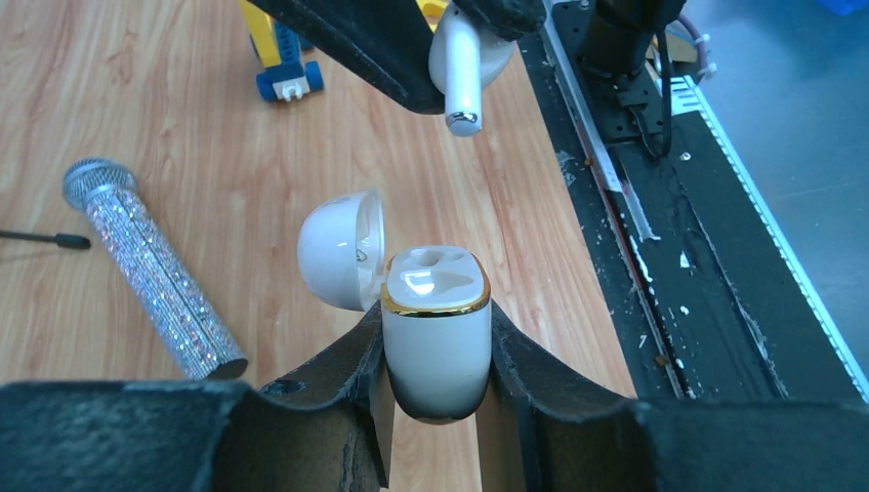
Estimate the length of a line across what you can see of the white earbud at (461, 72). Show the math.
Actual size ≈ 1.2 cm
Edges: (429, 59), (489, 84)
Size in pixels = √((489 - 429)² + (84 - 59)²) = 65 px
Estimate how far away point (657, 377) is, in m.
0.336
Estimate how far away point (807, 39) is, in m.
0.479
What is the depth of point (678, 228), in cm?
37.7
